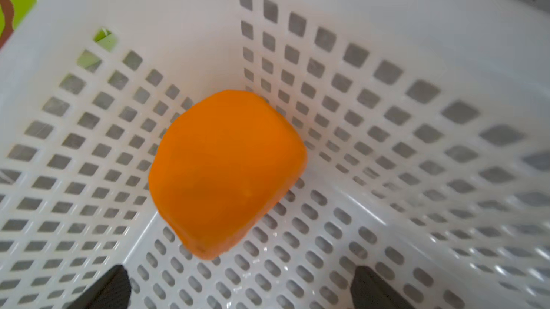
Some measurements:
The lateral move that lines the hand up with the white basket at 439,102 is 2.4 inches right.
Measured from the fingertips, the orange at 229,163 is 1.6 inches away.
The along-axis distance from the fingertips to the white basket at 439,102 works out to 0.4 inches.
